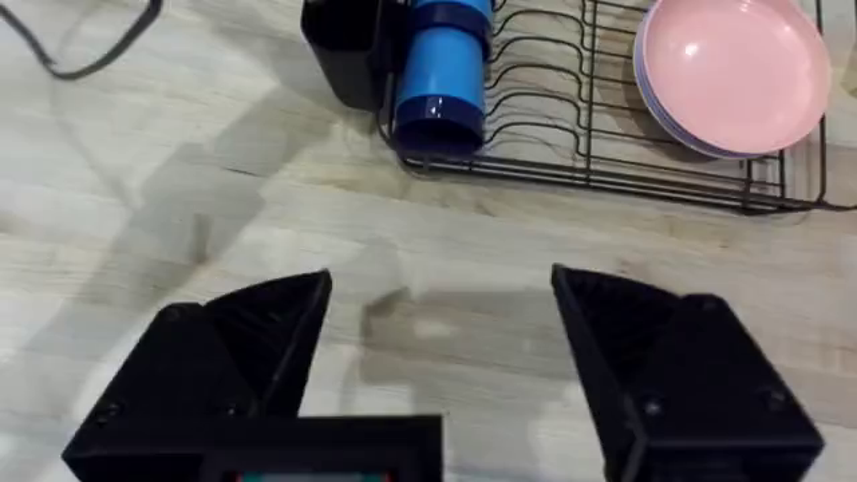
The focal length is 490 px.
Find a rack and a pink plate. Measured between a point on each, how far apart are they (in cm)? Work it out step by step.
Rack: pixel (589, 161), depth ≈ 47.3 cm
Pink plate: pixel (730, 60), depth ≈ 46.5 cm
Difference in the image plane ≈ 16.2 cm
Depth difference = 47.3 - 46.5 = 0.8 cm
Total distance = √(difference in the image plane² + depth difference²) = √(16.2² + 0.8²) = 16.2 cm
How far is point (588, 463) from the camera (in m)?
0.424
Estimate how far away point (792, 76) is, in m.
0.458
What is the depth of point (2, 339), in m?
0.407
